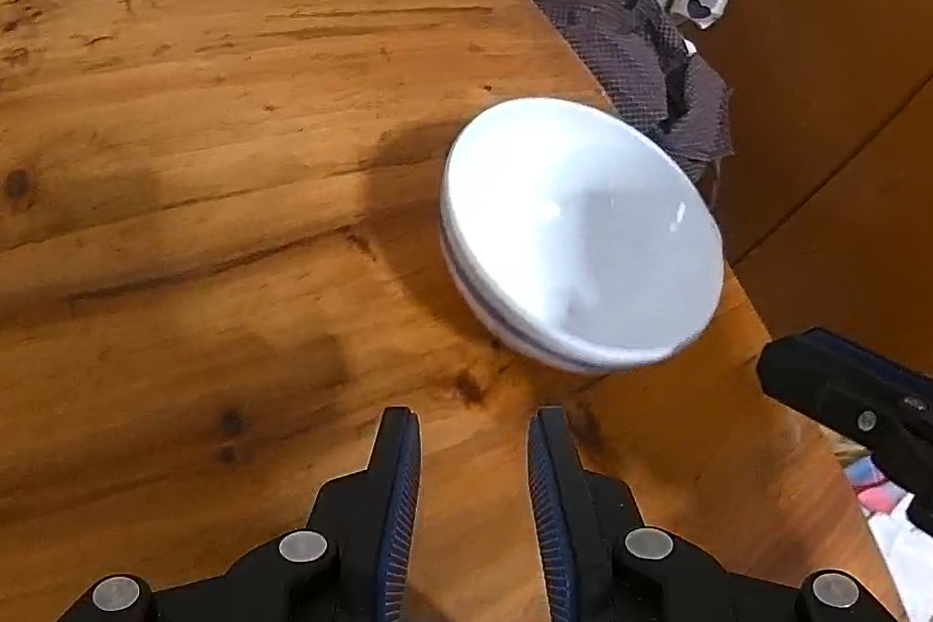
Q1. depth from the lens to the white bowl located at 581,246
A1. 25.5 centimeters

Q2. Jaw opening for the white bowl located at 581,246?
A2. 10.7 centimeters

